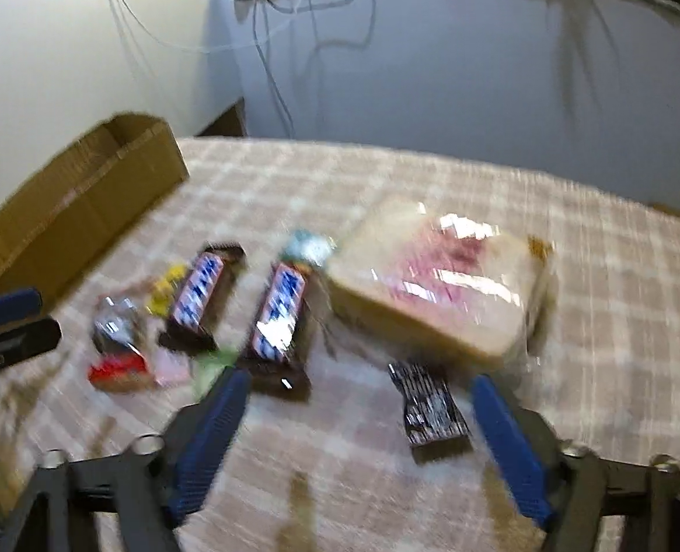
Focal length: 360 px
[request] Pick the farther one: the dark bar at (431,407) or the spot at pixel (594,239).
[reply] the spot at pixel (594,239)
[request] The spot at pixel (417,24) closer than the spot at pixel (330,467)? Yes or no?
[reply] no
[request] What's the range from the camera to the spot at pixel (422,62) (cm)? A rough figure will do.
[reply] approximately 58 centimetres
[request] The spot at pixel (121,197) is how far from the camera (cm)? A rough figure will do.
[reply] approximately 27 centimetres
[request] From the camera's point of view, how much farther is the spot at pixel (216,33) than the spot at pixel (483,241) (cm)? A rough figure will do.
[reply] approximately 44 centimetres
